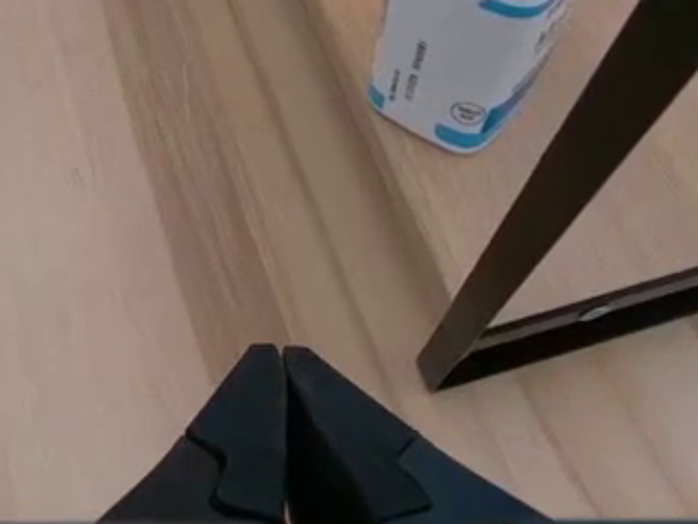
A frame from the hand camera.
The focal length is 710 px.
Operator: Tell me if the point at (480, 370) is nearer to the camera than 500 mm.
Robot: Yes
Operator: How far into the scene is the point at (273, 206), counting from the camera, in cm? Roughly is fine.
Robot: The depth is 24 cm.
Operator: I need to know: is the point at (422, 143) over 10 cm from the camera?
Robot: Yes
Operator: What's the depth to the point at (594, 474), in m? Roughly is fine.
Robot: About 0.21 m.
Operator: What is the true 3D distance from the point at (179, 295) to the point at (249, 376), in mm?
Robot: Close to 140 mm.
